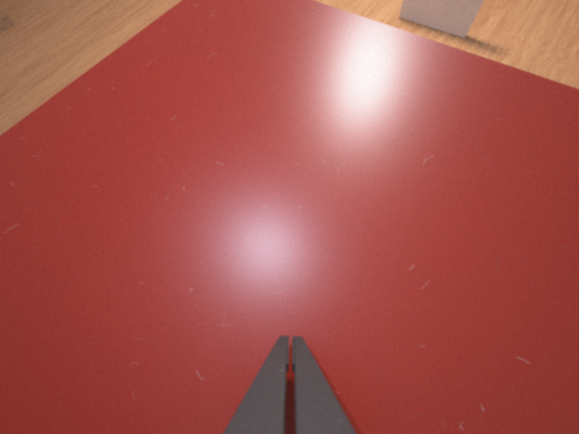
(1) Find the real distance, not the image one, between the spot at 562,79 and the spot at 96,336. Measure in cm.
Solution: About 190.1cm apart.
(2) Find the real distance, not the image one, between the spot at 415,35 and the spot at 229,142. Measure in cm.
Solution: About 20.4cm apart.
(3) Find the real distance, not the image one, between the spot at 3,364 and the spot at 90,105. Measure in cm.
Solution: About 21.5cm apart.
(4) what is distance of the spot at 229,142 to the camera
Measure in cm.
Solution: The depth is 21.4cm.
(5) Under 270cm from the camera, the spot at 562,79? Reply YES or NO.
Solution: YES
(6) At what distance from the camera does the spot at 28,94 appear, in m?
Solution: 1.515m or so.
